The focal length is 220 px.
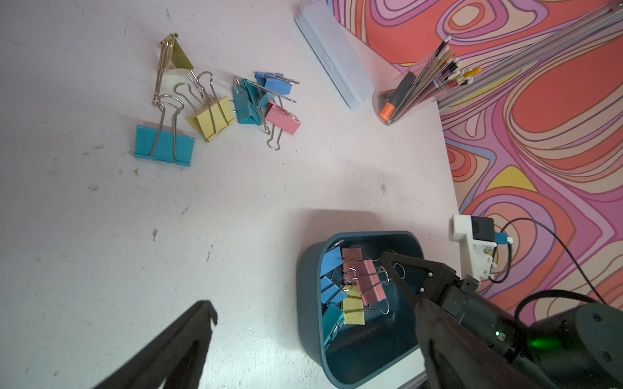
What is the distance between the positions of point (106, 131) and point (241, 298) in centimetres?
21.5

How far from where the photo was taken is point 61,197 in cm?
18.8

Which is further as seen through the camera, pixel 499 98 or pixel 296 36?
pixel 499 98

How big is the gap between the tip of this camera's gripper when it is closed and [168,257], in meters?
0.20

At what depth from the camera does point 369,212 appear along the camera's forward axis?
0.43 metres

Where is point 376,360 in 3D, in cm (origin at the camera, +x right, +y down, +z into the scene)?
(8.5, 21.1, 28.9)

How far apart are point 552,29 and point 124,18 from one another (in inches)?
38.03

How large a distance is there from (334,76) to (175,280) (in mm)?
413

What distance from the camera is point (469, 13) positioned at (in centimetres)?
54.7

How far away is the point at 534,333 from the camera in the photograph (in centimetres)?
21.9

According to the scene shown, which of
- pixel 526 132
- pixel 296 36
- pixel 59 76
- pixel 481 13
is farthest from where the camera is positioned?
pixel 526 132

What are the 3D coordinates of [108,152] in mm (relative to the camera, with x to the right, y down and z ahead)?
(-200, -36, 213)

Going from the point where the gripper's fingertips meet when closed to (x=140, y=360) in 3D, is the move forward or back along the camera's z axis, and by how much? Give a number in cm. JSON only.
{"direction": "back", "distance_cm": 3.2}

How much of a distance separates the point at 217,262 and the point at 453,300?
274 mm

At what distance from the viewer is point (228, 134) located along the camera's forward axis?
290mm

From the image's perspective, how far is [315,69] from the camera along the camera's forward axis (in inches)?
16.71

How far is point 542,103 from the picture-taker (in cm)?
61.4

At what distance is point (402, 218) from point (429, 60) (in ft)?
1.00

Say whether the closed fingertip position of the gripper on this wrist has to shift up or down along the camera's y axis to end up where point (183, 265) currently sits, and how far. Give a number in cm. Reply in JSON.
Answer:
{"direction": "down", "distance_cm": 2.3}

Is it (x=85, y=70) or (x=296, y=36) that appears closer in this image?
(x=85, y=70)

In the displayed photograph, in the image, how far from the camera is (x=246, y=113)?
11.68 inches

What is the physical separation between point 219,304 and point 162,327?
5.3 cm

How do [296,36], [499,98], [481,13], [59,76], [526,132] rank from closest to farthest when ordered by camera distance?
[59,76] < [296,36] < [481,13] < [526,132] < [499,98]

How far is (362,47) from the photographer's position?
21.72 inches

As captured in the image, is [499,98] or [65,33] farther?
[499,98]

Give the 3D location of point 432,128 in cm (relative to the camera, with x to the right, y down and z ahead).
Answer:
(38.6, -19.1, 70.2)

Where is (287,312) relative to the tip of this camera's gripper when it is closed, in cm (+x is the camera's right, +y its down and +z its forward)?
(-3.2, 9.9, 19.0)
